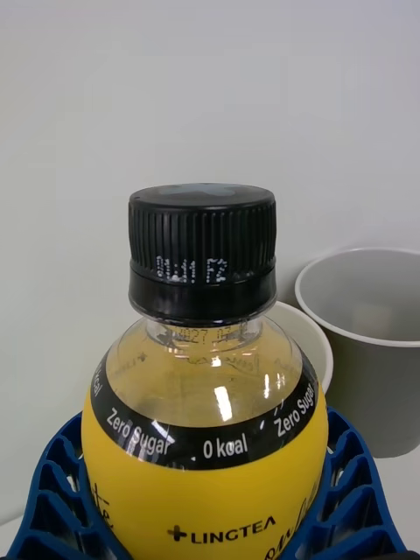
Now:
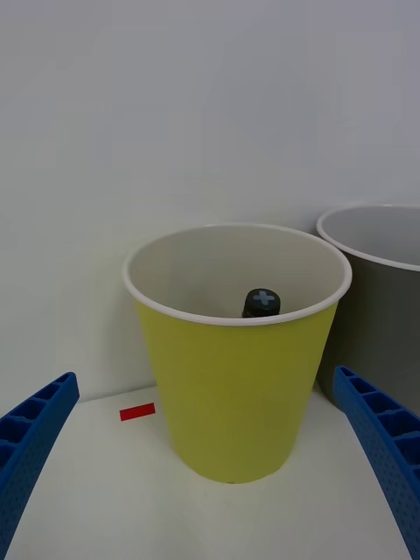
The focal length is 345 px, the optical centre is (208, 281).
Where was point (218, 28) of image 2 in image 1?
[174, 140]
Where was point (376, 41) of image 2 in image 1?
[322, 115]
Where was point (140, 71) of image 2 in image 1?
[108, 194]
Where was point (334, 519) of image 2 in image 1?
out of view
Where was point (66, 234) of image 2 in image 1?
[65, 344]
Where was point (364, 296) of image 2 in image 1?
[345, 360]
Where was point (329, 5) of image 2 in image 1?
[273, 96]
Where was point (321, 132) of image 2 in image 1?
[285, 202]
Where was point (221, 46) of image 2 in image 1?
[180, 155]
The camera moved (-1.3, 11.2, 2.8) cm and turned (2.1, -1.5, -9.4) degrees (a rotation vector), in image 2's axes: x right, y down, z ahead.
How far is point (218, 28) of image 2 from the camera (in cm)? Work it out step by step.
In image 1: (174, 140)
Lens distortion: small
With the camera's turn undone = (174, 140) rotated by (-2.1, 1.5, 9.4) degrees = (206, 152)
Parallax in y = 152 − 28 = 124 px
Pixels from centre = 152 − 281 = -129 px
Depth = (focal length × move down − pixels from centre × move ahead) ÷ parallax = (345 × 11.2 − (-129) × 2.8) ÷ 124 = (3864 − (-361.2)) ÷ 124 = 4225.2 ÷ 124 = 34.1 cm
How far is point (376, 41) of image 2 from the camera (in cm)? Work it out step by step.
In image 1: (322, 115)
Lens distortion: small
With the camera's turn undone = (322, 115) rotated by (-2.1, 1.5, 9.4) degrees = (355, 150)
Parallax in y = 150 − 41 = 109 px
Pixels from centre = 150 − 281 = -131 px
Depth = (focal length × move down − pixels from centre × move ahead) ÷ parallax = (345 × 11.2 − (-131) × 2.8) ÷ 109 = (3864 − (-366.8)) ÷ 109 = 4230.8 ÷ 109 = 38.8 cm
